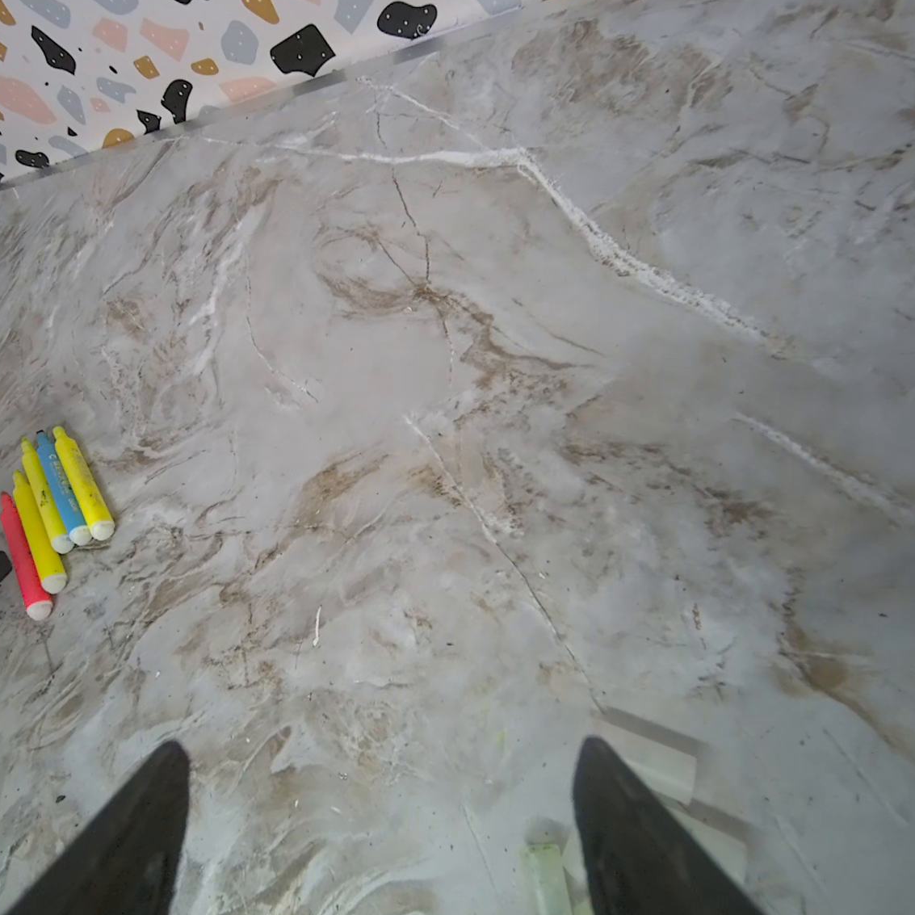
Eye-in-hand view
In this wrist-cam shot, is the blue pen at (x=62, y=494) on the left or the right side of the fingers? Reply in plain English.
Left for the blue pen at (x=62, y=494).
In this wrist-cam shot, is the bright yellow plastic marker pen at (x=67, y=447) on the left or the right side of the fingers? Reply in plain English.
Left for the bright yellow plastic marker pen at (x=67, y=447).
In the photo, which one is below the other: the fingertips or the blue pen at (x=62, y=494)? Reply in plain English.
In the photo, the fingertips are below the blue pen at (x=62, y=494).
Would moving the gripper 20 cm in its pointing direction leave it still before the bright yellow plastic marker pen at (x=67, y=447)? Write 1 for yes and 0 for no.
1
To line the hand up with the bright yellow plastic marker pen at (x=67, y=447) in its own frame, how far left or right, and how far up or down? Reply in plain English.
The alignment correction needed for the bright yellow plastic marker pen at (x=67, y=447) in the tool frame is 23.6 cm to the left and 9.4 cm down.
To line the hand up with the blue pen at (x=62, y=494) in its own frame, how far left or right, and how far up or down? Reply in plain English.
Aligning the claw with the blue pen at (x=62, y=494) in gripper coordinates takes 22.9 cm to the left and 11.4 cm down.
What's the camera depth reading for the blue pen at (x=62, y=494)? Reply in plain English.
About 39.8 cm.
